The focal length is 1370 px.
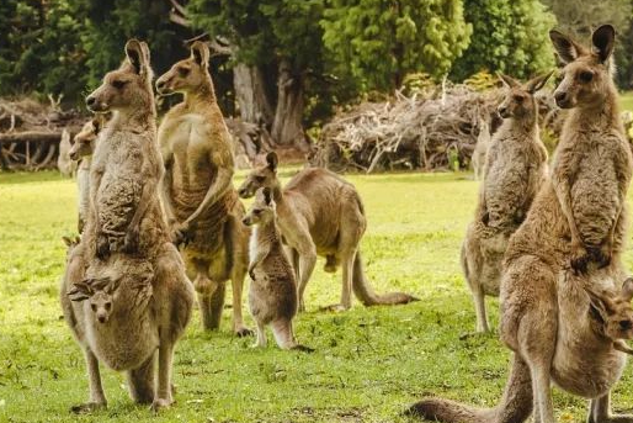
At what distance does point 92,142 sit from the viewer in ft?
37.6

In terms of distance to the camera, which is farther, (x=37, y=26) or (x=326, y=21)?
(x=37, y=26)

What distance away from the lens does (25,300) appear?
14.4 meters

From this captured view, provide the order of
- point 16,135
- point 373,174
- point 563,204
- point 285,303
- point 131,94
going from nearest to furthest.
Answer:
point 563,204
point 131,94
point 285,303
point 373,174
point 16,135

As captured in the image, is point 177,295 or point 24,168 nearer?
point 177,295

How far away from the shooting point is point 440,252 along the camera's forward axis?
17032mm

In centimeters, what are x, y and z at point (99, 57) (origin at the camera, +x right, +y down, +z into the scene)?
(-652, -462, 4112)

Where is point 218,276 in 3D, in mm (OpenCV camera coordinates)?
(-821, 547, 11503)

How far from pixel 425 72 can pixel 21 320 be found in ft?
79.6

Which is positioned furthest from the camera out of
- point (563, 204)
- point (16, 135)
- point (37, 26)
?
point (37, 26)

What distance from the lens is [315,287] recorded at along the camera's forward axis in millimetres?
14892

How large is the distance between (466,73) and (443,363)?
107 ft

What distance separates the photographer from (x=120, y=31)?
41.1m

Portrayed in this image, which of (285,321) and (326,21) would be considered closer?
(285,321)

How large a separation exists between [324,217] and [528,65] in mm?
31501

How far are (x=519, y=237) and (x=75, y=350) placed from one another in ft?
17.0

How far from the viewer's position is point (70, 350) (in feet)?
36.2

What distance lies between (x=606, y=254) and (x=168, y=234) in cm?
278

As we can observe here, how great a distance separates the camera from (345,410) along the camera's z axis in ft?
26.0

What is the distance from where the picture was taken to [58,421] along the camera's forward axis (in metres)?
7.92

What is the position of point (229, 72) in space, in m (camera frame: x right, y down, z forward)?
(-2.75, -4.41, 43.30)

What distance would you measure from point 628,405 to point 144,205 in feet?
9.93

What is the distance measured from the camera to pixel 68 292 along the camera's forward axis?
7.88 meters
